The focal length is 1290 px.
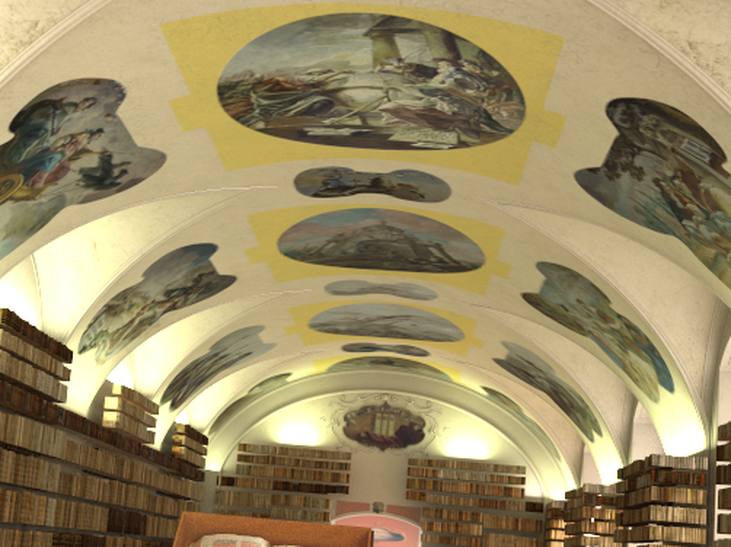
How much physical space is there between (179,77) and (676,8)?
5.80 metres

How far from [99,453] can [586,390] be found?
11.0 m

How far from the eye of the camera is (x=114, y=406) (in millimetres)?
25450

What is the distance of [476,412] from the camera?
39014 millimetres

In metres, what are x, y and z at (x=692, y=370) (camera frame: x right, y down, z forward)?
(5.22, 1.58, 21.41)

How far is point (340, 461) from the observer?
38.8 metres

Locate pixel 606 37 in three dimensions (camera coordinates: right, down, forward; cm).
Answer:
(236, -233, 1324)

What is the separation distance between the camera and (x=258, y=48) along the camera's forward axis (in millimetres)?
14862

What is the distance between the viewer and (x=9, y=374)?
18.2m

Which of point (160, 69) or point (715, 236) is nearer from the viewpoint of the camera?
point (160, 69)

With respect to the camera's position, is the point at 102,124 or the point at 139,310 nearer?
the point at 102,124

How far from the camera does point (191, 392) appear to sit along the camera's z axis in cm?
3256

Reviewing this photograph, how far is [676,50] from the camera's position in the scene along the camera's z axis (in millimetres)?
12887

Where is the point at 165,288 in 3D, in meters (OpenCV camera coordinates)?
(-3.71, 0.28, 23.74)

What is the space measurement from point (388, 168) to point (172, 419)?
15.4 meters

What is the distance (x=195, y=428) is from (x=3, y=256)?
20.4 meters

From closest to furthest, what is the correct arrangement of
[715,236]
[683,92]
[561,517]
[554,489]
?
1. [683,92]
2. [715,236]
3. [561,517]
4. [554,489]

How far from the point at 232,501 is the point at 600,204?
22.4 meters

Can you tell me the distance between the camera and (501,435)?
38.8 metres

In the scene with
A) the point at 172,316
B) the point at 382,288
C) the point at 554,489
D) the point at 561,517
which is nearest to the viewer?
the point at 172,316

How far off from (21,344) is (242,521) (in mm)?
11243

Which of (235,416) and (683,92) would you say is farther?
(235,416)

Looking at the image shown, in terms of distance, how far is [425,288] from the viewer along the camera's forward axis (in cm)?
2730
